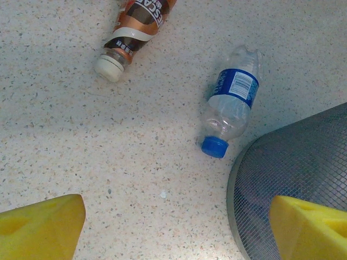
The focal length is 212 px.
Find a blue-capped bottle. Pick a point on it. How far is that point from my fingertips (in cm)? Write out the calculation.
Where the fingertips would meet: pixel (176, 207), depth ≈ 9.3 cm
Blue-capped bottle: pixel (233, 103), depth ≈ 25.9 cm
Ahead = object depth - fingertip depth = 25.9 - 9.3 = 16.6 cm
Right of the fingertips ≈ 7.2 cm
Down from the fingertips ≈ -6.7 cm
Total distance = √(ahead² + right² + down²) = √(16.6² + 7.2² + (-6.7)²) = 19.3 cm
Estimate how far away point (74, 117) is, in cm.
24.7
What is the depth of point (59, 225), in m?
0.08
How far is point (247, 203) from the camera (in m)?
0.25
